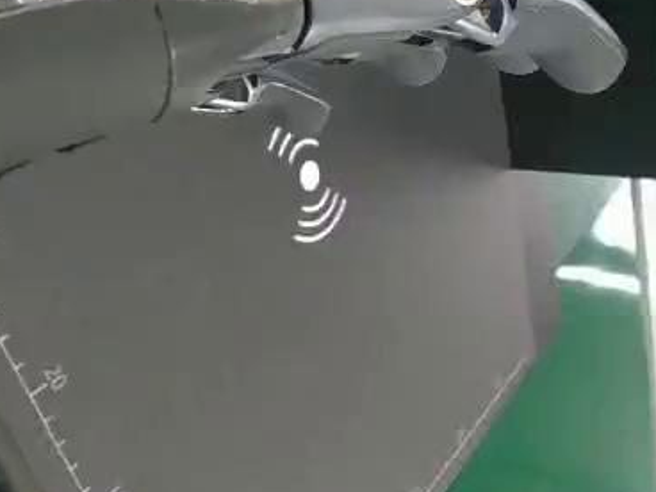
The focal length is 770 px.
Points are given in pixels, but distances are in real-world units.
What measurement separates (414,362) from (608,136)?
0.154 m

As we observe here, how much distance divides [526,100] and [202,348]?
233 millimetres

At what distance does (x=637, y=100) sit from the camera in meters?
0.365

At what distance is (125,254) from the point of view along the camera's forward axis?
0.252 metres

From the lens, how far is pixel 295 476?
32.1 cm

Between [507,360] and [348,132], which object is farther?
[507,360]

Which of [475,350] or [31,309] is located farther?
[475,350]

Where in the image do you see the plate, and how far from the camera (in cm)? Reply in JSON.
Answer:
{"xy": [250, 400], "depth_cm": 29.9}

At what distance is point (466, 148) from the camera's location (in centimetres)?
40.5

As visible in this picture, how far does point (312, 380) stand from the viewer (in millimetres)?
327

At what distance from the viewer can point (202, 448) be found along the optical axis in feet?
0.925

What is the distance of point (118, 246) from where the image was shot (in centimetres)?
25.1

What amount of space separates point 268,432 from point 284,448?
1.2 centimetres

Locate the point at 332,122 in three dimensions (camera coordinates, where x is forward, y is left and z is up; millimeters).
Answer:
(324, -3, 51)

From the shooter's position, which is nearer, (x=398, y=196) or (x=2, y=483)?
(x=2, y=483)

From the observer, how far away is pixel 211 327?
11.08 inches

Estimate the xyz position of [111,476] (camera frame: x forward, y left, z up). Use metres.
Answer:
(0.253, 0.067, -0.074)

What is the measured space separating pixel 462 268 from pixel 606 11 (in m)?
0.150
